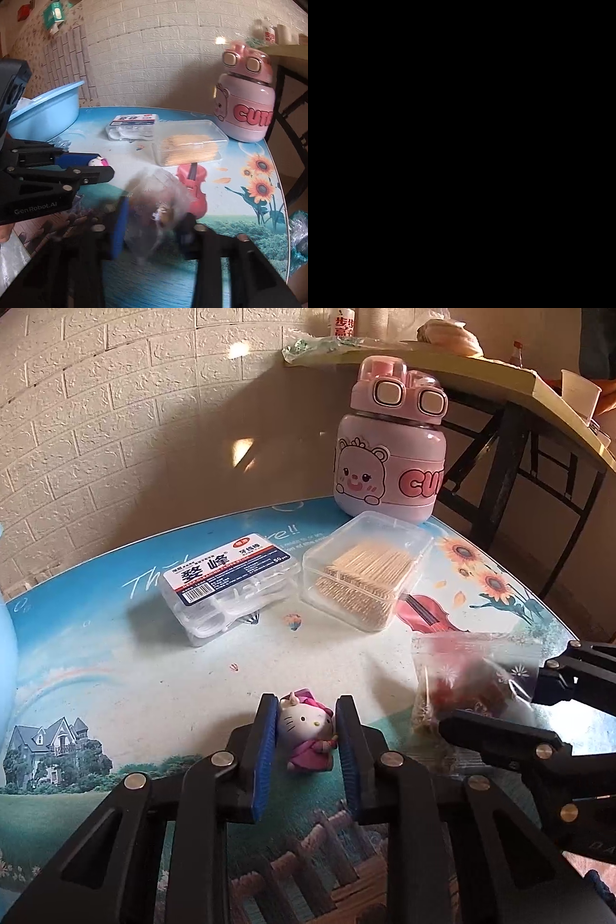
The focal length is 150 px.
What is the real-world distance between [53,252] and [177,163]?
0.501 feet

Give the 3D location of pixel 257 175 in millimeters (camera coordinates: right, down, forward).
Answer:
(132, 25, 149)

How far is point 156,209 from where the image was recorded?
112 mm

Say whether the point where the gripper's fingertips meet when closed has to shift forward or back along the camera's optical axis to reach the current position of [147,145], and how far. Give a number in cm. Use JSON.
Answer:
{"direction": "forward", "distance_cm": 8.4}

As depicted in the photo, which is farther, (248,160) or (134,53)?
(134,53)

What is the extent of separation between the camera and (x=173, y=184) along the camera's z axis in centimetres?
13.8

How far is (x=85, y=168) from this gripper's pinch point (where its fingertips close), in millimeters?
70

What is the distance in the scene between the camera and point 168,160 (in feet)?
0.553

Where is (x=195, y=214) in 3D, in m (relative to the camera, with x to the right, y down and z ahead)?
(0.038, 0.054, 0.119)

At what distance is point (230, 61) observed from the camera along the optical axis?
0.497 feet

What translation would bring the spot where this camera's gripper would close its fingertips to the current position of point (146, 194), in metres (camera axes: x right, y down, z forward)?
(-0.003, -0.008, 0.002)

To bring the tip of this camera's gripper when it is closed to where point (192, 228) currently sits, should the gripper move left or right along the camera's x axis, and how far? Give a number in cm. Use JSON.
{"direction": "right", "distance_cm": 2.8}

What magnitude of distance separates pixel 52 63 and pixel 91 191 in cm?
134.3

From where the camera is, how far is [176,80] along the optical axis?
680mm

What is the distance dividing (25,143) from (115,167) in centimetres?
12.4

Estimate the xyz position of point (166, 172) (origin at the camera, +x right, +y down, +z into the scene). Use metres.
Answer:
(0.014, 0.021, 0.162)

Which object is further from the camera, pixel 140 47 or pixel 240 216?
pixel 140 47

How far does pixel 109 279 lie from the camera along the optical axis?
0.073 m

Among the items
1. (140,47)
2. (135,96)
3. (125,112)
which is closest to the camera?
(125,112)

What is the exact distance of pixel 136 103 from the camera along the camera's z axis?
2.808 ft

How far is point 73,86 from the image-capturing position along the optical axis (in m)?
0.236

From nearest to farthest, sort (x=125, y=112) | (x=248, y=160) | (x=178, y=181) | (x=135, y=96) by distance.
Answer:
(x=178, y=181) → (x=248, y=160) → (x=125, y=112) → (x=135, y=96)

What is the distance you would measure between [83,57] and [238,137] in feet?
3.397

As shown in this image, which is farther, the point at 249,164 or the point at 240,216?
the point at 249,164

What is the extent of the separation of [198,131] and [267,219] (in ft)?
0.479

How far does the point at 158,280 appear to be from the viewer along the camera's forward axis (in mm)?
74

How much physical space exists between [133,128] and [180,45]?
0.621 m
